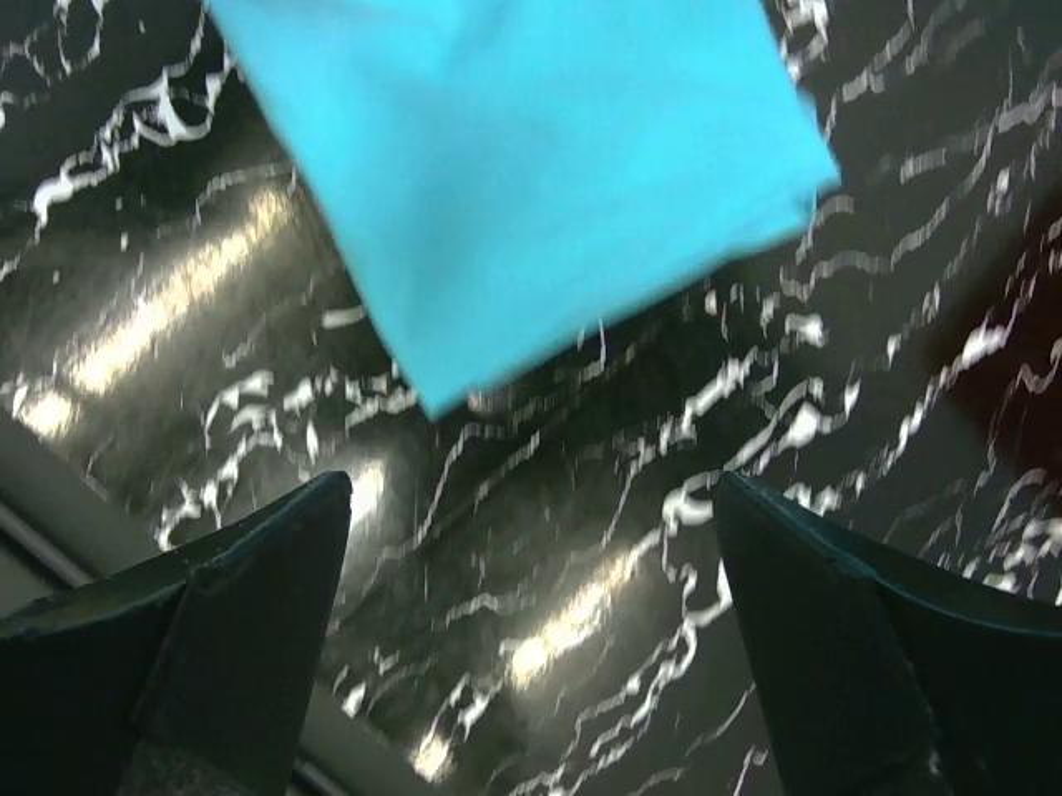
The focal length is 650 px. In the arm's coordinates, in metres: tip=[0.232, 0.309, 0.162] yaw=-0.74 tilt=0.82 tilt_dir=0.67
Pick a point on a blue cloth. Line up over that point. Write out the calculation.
Blue cloth: pixel (525, 169)
Spot straight below the gripper: (478, 428)
Gap right in the picture: about 0.019 m
Gap up in the picture: about 0.111 m
Picture right, in the arm's axes = (cos(yaw), sin(yaw)) = (cos(-0.74), sin(-0.74)) = (0.738, -0.674)
Picture up, in the arm's axes = (-sin(yaw), cos(yaw)) = (0.674, 0.738)
Move = gap right * picture right + gap up * picture up = 0.019 * (0.738, -0.674) + 0.111 * (0.674, 0.738) = (0.089, 0.069) m
Goal = tip + move = (0.232, 0.309) + (0.089, 0.069) = (0.321, 0.378) m
Length of the move = sqrt(0.089^2 + 0.069^2) = 0.113 m
Already lined up (within 0.02 m)? 0.113 >= 0.02, so no
